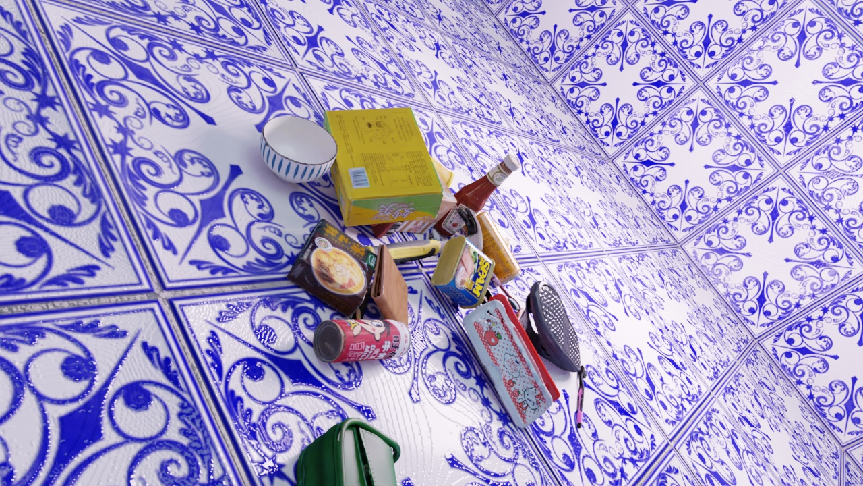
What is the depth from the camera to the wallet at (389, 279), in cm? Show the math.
Edge pixels: (386, 245), (386, 318)
True size across the view ≈ 10.8 cm
Apparent size = 318 - 245 = 73 px
Focal length ≈ 620 px
Depth = focal length × true size / apparent size = 620 × 10.8 / 73 = 91.7 cm
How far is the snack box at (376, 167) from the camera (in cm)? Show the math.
Edge pixels: (331, 174), (437, 174)
True size across the view ≈ 17.6 cm
Apparent size = 437 - 331 = 106 px
Depth = focal length × true size / apparent size = 620 × 17.6 / 106 = 102.9 cm
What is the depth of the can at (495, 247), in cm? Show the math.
Edge pixels: (479, 211), (513, 279)
True size across the view ≈ 15.1 cm
Apparent size = √((513 - 479)² + (279 - 211)²) = 76 px
Depth = focal length × true size / apparent size = 620 × 15.1 / 76 = 123.2 cm
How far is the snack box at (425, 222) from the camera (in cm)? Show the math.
Edge pixels: (441, 175), (390, 231)
True size across the view ≈ 13.7 cm
Apparent size = √((441 - 390)² + (231 - 175)²) = 76 px
Depth = focal length × true size / apparent size = 620 × 13.7 / 76 = 111.8 cm
